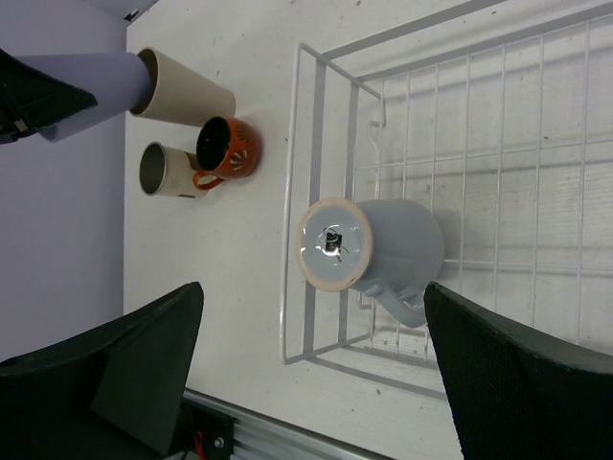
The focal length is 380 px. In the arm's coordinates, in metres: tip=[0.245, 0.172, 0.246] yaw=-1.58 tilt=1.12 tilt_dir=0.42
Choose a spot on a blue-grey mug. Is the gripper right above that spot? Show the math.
Blue-grey mug: at (379, 248)
Spot straight below the gripper: (486, 273)
Error right in the image ≈ -0.028 m
Error up in the image ≈ 0.018 m
Image right, in the arm's axes = (cos(yaw), sin(yaw)) = (cos(-1.58), sin(-1.58)) = (-0.009, -1.000)
Image up, in the arm's axes = (-sin(yaw), cos(yaw)) = (1.000, -0.009)
Move = error right × image right + error up × image up = -0.028 × (-0.009, -1.000) + 0.018 × (1.000, -0.009) = (0.018, 0.028) m
Goal = tip + move = (0.245, 0.172) + (0.018, 0.028) = (0.263, 0.200) m
Length of the move = √(0.018² + 0.028²) = 0.033 m
Lined up (within 0.02 m)? 0.033 ≥ 0.02, so no
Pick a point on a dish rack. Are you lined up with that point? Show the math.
Dish rack: at (488, 131)
Spot straight below the gripper: (486, 273)
Error right in the image ≈ 0.008 m
Error up in the image ≈ 0.126 m
Image right, in the arm's axes = (cos(yaw), sin(yaw)) = (cos(-1.58), sin(-1.58)) = (-0.009, -1.000)
Image up, in the arm's axes = (-sin(yaw), cos(yaw)) = (1.000, -0.009)
Move = error right × image right + error up × image up = 0.008 × (-0.009, -1.000) + 0.126 × (1.000, -0.009) = (0.126, -0.009) m
Goal = tip + move = (0.245, 0.172) + (0.126, -0.009) = (0.371, 0.163) m
Length of the move = √(0.126² + (-0.009)²) = 0.126 m
Lined up (within 0.02 m)? 0.126 ≥ 0.02, so no
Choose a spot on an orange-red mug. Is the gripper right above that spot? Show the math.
Orange-red mug: at (228, 152)
Spot straight below the gripper: (486, 273)
Error right in the image ≈ -0.277 m
Error up in the image ≈ 0.146 m
Image right, in the arm's axes = (cos(yaw), sin(yaw)) = (cos(-1.58), sin(-1.58)) = (-0.009, -1.000)
Image up, in the arm's axes = (-sin(yaw), cos(yaw)) = (1.000, -0.009)
Move = error right × image right + error up × image up = -0.277 × (-0.009, -1.000) + 0.146 × (1.000, -0.009) = (0.148, 0.276) m
Goal = tip + move = (0.245, 0.172) + (0.148, 0.276) = (0.393, 0.448) m
Length of the move = √(0.148² + 0.276²) = 0.313 m
Lined up (within 0.02 m)? 0.313 ≥ 0.02, so no
